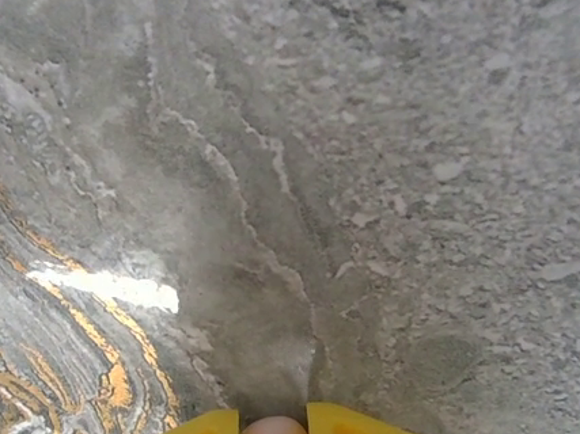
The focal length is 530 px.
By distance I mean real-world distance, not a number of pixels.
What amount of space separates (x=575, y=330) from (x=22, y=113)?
0.293ft

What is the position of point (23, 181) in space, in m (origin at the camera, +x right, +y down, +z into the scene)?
(-0.042, -0.006, 0.081)

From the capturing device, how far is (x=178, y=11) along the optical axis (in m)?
0.07

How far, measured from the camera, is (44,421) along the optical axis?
10.0 centimetres

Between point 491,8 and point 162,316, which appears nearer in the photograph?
point 491,8

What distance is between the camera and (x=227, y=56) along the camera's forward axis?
0.235ft

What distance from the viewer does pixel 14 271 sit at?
0.09 m

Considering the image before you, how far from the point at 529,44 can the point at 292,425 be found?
2.70 inches

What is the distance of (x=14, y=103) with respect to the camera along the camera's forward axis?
7.7cm

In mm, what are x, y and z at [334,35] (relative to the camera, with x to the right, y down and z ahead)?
(6, -23, 69)

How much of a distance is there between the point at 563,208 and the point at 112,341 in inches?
2.94

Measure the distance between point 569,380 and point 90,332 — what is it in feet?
0.26

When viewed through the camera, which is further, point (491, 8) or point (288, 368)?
point (288, 368)

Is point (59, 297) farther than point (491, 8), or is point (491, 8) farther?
point (59, 297)

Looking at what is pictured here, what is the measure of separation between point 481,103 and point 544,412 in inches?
2.08

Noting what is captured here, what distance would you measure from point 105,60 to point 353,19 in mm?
34

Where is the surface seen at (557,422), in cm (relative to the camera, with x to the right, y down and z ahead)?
(4.4, 3.4, 8.8)

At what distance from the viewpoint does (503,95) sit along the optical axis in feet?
0.23

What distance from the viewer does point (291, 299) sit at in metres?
0.08

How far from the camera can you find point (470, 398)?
88mm

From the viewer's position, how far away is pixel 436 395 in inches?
3.49
